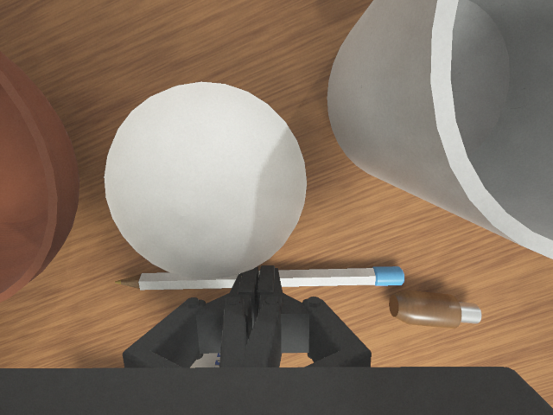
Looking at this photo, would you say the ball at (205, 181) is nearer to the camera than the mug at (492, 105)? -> Yes
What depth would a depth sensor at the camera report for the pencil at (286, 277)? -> 13.7cm
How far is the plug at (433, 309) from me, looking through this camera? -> 13.4cm
